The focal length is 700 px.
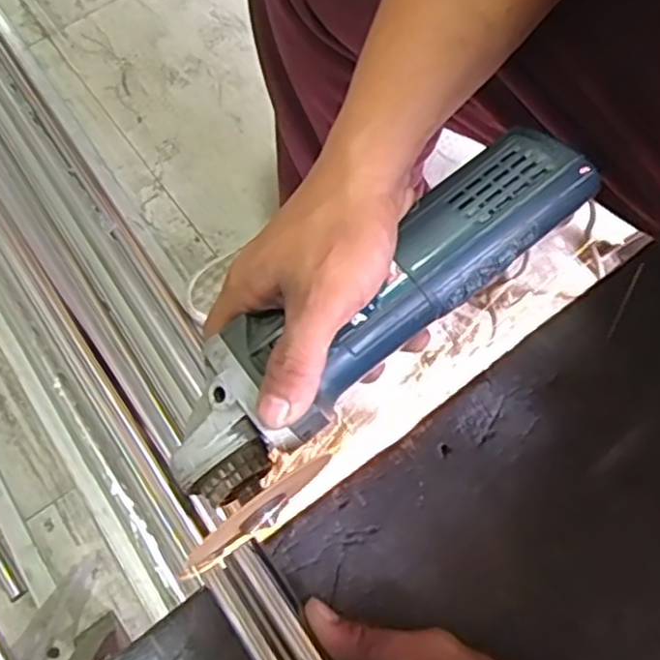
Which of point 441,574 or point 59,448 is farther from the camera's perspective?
point 59,448

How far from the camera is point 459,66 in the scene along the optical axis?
346 mm

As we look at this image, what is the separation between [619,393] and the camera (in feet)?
1.500

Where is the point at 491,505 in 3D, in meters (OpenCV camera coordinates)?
(0.090, 0.099, 0.433)

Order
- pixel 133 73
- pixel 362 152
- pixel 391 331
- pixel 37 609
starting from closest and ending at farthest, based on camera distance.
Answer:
1. pixel 362 152
2. pixel 391 331
3. pixel 37 609
4. pixel 133 73

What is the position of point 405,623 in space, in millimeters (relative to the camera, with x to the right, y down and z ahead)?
(38, 156, 405)

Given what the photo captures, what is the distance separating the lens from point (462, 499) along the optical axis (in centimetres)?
43.2

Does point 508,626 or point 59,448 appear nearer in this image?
point 508,626

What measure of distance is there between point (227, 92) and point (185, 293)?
32.6 centimetres

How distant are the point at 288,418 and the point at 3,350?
0.604 m

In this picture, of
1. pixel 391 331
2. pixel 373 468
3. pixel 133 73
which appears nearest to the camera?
pixel 391 331

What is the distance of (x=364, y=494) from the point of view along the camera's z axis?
1.394 feet

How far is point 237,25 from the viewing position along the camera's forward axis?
1017 mm

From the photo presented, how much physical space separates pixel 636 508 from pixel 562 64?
0.255 m

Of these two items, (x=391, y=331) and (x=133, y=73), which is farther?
(x=133, y=73)

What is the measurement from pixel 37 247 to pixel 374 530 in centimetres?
60.7

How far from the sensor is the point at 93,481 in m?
0.781

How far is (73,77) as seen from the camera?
966mm

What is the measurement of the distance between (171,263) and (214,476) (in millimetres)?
553

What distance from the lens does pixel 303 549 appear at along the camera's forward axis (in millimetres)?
414

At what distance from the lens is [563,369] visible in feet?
1.505

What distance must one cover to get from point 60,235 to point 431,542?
63.1cm

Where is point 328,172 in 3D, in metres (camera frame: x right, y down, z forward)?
(-0.001, -0.080, 0.354)
